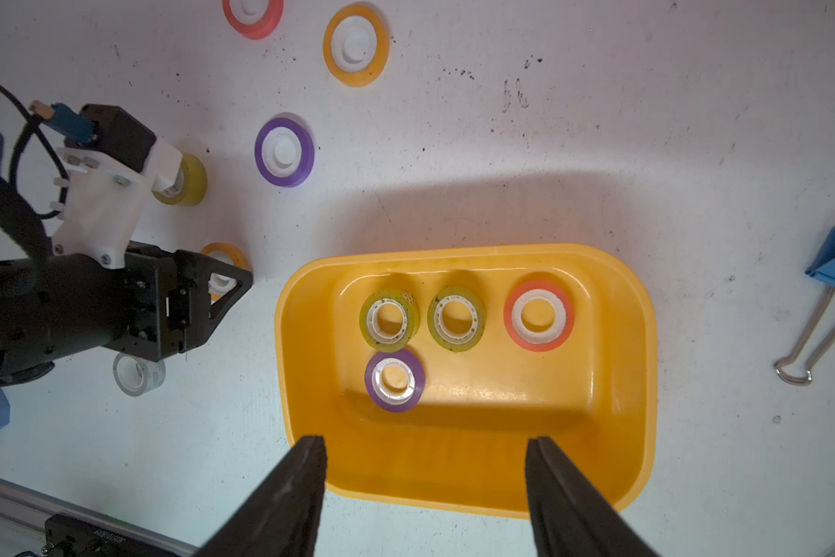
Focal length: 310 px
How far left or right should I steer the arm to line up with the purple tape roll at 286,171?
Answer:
left 13.3 centimeters
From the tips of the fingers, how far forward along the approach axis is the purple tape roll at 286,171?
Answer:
22.1 centimeters
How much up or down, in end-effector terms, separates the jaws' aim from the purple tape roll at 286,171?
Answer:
up 4.3 centimeters
